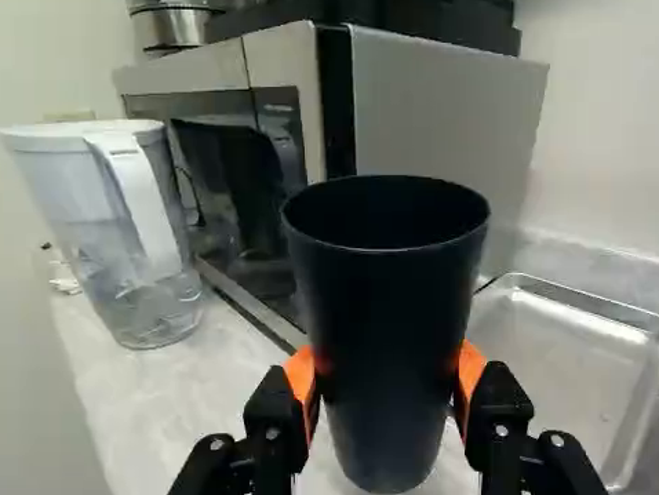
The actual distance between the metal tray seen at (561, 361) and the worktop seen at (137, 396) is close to 497 mm.
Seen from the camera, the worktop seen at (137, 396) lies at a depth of 382 mm.
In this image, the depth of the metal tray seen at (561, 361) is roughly 348 mm.
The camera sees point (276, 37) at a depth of 241 mm.
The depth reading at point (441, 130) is 303 mm.
